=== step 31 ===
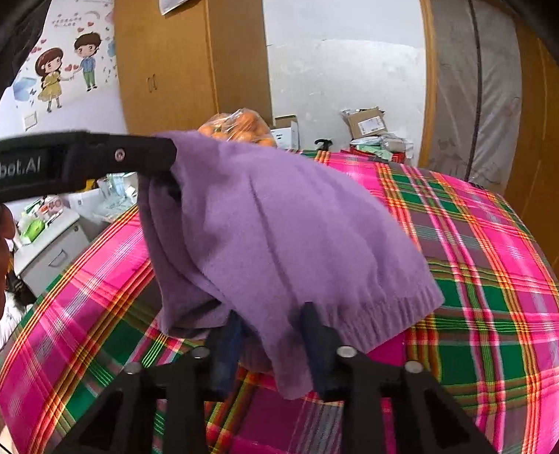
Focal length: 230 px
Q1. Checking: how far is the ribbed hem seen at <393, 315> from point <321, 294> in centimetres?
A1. 5.1 cm

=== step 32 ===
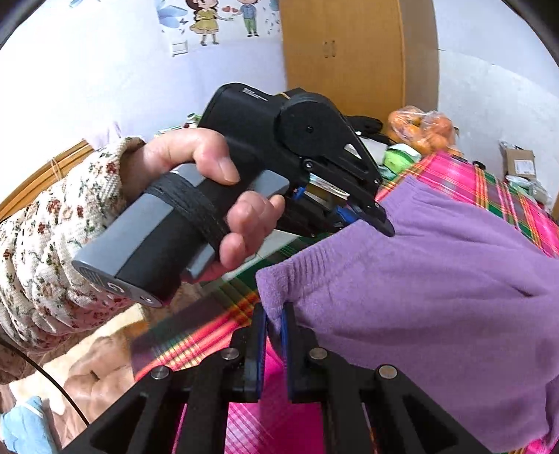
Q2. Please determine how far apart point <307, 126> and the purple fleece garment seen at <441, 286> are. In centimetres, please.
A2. 16.4 cm

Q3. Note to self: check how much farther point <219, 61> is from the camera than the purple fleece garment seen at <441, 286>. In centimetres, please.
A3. 85.4 cm

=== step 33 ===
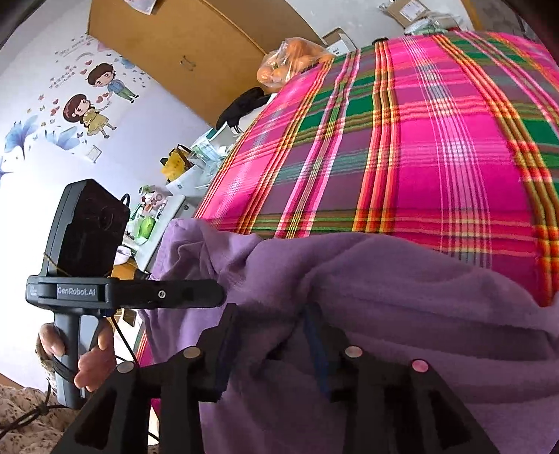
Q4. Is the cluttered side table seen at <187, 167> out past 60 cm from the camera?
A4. Yep

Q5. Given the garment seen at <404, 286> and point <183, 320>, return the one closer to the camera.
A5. The garment seen at <404, 286>

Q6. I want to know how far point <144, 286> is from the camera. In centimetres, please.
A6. 11.8 cm

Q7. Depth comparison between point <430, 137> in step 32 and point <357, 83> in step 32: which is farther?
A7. Point <357, 83> in step 32

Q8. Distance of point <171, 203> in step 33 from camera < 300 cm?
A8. Yep

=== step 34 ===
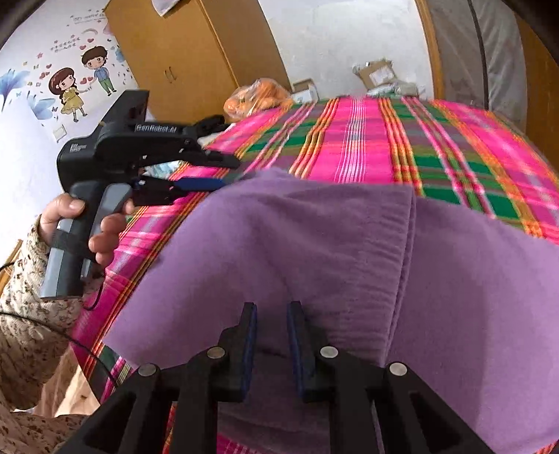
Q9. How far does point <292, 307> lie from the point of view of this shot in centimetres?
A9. 10.9 cm

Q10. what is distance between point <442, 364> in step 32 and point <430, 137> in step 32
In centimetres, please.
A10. 77.8 cm

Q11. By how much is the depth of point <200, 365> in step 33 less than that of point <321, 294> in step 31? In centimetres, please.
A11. 5.4 cm

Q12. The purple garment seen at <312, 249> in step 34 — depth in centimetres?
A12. 14.2 cm

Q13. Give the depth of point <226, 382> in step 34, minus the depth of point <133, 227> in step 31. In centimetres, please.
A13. -23.4 cm

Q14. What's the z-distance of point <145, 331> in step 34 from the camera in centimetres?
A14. 13.0 cm

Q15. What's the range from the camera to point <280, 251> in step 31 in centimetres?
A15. 12.2 cm

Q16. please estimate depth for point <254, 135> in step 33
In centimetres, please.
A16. 39.6 cm

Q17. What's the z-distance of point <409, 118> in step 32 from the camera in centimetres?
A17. 67.2 cm

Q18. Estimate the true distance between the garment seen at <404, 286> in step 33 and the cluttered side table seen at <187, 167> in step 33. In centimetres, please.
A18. 132.1 cm

